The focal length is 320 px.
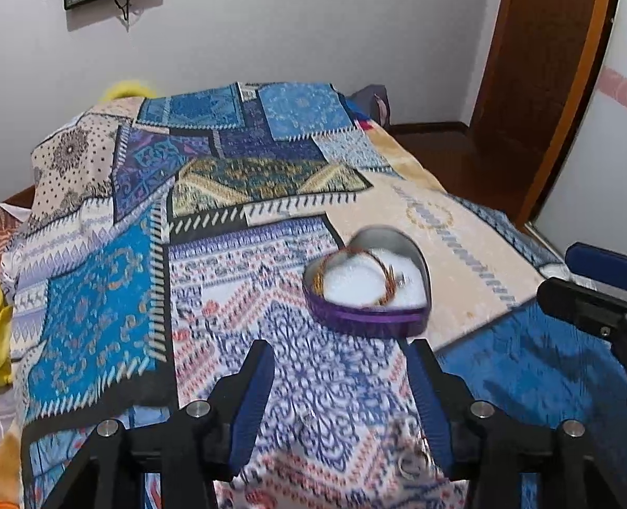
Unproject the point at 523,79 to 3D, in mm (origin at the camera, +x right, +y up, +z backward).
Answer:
(1221, 1078, -1413)

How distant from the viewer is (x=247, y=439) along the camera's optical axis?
0.250ft

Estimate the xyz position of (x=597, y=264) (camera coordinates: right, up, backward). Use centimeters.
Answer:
(15.1, -0.4, -12.2)

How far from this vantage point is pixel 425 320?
0.737ft

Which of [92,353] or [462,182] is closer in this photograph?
[92,353]

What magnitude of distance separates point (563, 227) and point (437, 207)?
3.469 ft

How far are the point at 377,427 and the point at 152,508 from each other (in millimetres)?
152

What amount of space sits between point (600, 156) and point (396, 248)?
1087 millimetres

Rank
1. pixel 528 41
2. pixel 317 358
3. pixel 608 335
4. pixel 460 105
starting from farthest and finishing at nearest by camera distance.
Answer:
1. pixel 460 105
2. pixel 528 41
3. pixel 317 358
4. pixel 608 335

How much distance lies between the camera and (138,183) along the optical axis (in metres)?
0.426

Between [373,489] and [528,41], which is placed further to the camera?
[528,41]

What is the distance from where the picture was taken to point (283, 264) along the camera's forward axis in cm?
30.0

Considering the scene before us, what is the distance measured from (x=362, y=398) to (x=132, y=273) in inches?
9.07

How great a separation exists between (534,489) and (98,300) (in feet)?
1.310

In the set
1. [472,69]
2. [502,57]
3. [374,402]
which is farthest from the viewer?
[472,69]

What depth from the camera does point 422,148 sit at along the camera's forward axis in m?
1.832

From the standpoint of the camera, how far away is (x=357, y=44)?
1.380m

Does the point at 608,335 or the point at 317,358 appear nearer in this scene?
the point at 608,335

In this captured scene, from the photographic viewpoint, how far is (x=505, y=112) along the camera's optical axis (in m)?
1.630

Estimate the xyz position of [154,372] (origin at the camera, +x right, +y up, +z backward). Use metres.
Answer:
(-0.113, -0.081, -0.194)

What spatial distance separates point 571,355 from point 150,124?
31.03 inches

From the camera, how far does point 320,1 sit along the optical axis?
1143 mm

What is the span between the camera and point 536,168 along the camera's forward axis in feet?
4.985
